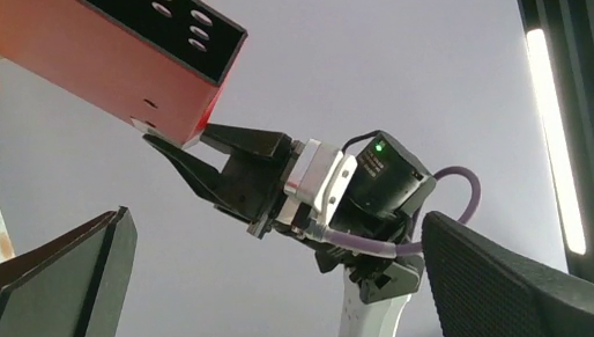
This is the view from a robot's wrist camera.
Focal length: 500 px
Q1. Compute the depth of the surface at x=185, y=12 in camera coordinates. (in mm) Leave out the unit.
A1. 148

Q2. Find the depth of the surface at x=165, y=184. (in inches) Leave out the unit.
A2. 33

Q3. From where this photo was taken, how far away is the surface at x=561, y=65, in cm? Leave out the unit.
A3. 241

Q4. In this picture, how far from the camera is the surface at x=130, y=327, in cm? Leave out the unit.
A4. 89

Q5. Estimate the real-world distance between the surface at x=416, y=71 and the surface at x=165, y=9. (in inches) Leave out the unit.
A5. 31

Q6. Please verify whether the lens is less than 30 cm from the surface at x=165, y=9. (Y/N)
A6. Y

